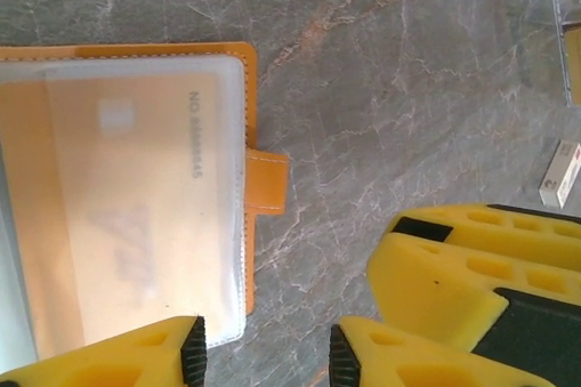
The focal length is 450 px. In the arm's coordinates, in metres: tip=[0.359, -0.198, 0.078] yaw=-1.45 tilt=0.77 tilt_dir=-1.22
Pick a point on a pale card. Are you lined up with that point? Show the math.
Pale card: at (124, 209)
Spot straight below the gripper: (140, 250)
Gap right in the picture ≈ -0.004 m
Gap up in the picture ≈ 0.015 m
Picture right, in the arm's axes = (cos(yaw), sin(yaw)) = (cos(-1.45), sin(-1.45)) = (0.121, -0.993)
Picture up, in the arm's axes = (-sin(yaw), cos(yaw)) = (0.993, 0.121)
Move = gap right · picture right + gap up · picture up = -0.004 · (0.121, -0.993) + 0.015 · (0.993, 0.121) = (0.014, 0.006) m
Target = tip + move = (0.359, -0.198) + (0.014, 0.006) = (0.373, -0.192) m
Distance to move = √(0.014² + 0.006²) = 0.015 m
Lined up (within 0.02 m)? 0.015 < 0.02, so yes
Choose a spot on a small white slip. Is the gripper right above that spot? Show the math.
Small white slip: at (562, 172)
Spot straight below the gripper: (140, 250)
Gap right in the picture ≈ 0.394 m
Gap up in the picture ≈ -0.063 m (as if seen from straight overhead; perspective puts the point's pixel above the landing spot)
Picture right, in the arm's axes = (cos(yaw), sin(yaw)) = (cos(-1.45), sin(-1.45)) = (0.121, -0.993)
Picture up, in the arm's axes = (-sin(yaw), cos(yaw)) = (0.993, 0.121)
Move = gap right · picture right + gap up · picture up = 0.394 · (0.121, -0.993) + (-0.063) · (0.993, 0.121) = (-0.015, -0.399) m
Target = tip + move = (0.359, -0.198) + (-0.015, -0.399) = (0.344, -0.597) m
Distance to move = √((-0.015)² + (-0.399)²) = 0.399 m
Lined up (within 0.02 m)? 0.399 ≥ 0.02, so no
